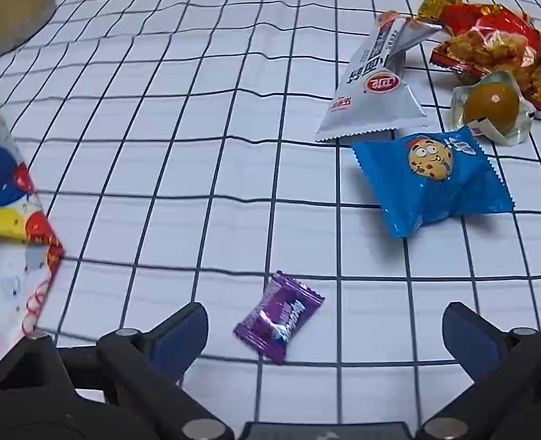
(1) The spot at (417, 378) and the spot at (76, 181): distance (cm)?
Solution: 24.7 cm.
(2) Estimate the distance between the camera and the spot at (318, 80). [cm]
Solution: 30.6 cm.
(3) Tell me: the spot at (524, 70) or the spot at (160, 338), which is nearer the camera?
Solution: The spot at (160, 338).
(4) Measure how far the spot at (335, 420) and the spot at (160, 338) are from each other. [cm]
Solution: 11.2 cm.
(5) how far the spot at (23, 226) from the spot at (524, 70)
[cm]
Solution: 37.1 cm.
